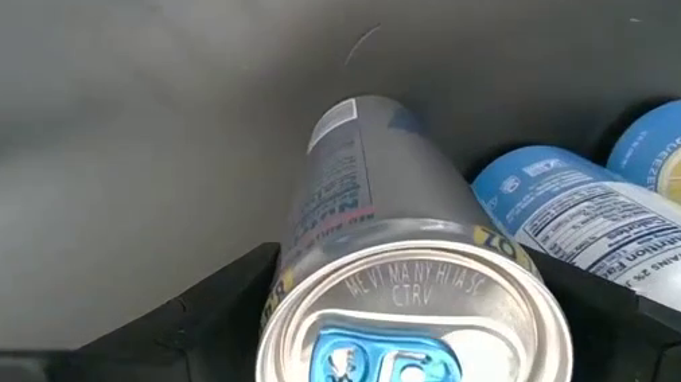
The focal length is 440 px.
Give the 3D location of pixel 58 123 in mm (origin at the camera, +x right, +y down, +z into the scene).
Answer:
(-123, -30, 190)

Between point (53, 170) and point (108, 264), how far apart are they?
0.170 ft

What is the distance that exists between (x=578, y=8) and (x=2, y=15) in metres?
0.232

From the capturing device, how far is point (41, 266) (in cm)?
21.7

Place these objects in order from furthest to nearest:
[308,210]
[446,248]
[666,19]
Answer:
[666,19], [308,210], [446,248]

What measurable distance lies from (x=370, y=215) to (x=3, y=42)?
0.189 meters

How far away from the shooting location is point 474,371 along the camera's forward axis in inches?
2.70

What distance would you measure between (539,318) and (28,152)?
216mm

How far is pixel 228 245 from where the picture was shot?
21.2 centimetres

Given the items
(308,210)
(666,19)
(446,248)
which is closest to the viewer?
(446,248)

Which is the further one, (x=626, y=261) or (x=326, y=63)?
(x=326, y=63)

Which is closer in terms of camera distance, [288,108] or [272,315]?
[272,315]

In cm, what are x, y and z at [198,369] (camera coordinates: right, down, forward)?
(-2.1, 2.6, 6.5)

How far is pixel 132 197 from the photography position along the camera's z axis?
20.3cm

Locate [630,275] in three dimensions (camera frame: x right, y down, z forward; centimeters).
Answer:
(6.7, 1.9, 9.9)

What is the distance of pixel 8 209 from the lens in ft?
0.673

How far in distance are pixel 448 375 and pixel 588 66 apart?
167mm

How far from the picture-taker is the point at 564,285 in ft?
0.256

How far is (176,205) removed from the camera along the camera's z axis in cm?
20.4

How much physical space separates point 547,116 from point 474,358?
0.152 meters

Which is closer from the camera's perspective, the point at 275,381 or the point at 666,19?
the point at 275,381

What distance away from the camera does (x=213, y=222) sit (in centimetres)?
20.8

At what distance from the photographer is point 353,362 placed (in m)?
0.067
